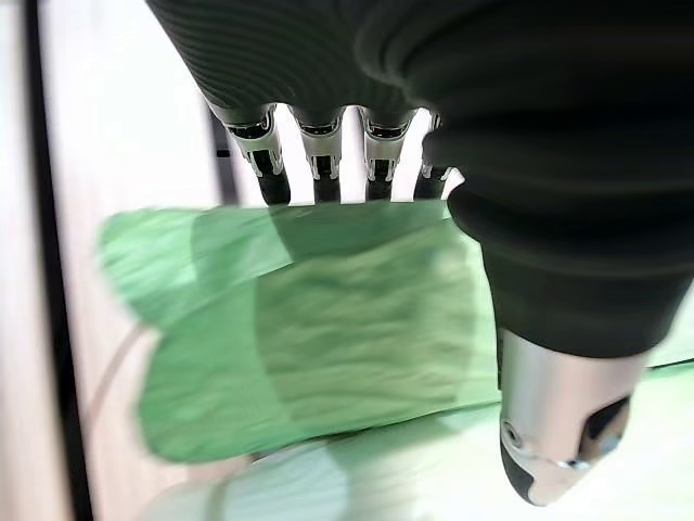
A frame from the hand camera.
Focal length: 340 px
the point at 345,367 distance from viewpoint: 11.7 cm
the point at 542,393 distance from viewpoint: 7.2 cm
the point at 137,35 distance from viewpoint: 16.9 cm
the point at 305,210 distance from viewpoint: 11.6 cm
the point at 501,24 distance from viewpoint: 4.2 cm
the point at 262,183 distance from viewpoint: 14.1 cm
